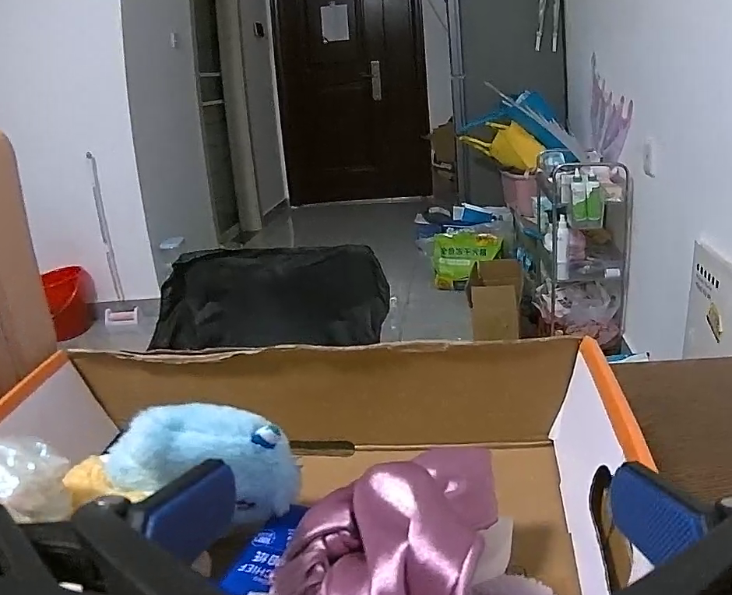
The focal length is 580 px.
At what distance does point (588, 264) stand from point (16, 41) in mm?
2791

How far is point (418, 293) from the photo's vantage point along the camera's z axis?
8.859ft

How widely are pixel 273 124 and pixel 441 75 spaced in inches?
54.22

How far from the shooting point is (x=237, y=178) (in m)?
3.889

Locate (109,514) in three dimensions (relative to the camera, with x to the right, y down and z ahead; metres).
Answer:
(-0.042, 0.034, 0.082)

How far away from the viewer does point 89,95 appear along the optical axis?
2.384 m

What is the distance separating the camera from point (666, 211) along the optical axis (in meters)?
1.380

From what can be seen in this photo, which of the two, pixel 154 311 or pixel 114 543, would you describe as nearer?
pixel 114 543

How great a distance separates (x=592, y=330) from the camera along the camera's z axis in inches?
72.87

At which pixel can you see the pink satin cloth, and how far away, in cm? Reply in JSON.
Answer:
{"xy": [393, 539], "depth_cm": 14.2}

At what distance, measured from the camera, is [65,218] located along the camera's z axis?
2621 mm

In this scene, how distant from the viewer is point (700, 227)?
116.0 centimetres

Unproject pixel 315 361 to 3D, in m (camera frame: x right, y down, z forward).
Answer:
(-0.028, 0.035, 0.320)

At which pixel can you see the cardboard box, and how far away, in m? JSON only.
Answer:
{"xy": [346, 383], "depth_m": 0.322}

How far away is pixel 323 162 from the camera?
4.631 m

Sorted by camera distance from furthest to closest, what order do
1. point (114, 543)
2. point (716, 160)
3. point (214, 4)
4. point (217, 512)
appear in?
point (214, 4) > point (716, 160) > point (217, 512) > point (114, 543)

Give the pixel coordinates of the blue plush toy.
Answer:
[206,453]

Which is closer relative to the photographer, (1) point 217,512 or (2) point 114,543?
(2) point 114,543

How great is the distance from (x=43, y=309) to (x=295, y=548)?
15.23 inches

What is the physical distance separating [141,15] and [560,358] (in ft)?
9.280
